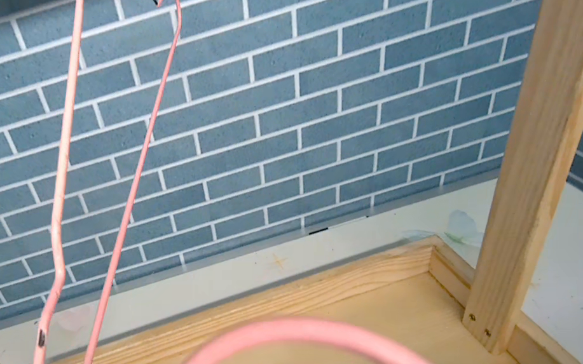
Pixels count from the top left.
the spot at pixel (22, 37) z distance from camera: 44 centimetres.
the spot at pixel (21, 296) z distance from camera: 61 centimetres.
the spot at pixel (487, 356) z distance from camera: 57 centimetres.
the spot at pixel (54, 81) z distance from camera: 48 centimetres.
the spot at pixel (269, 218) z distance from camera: 74 centimetres.
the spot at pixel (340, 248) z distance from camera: 72 centimetres.
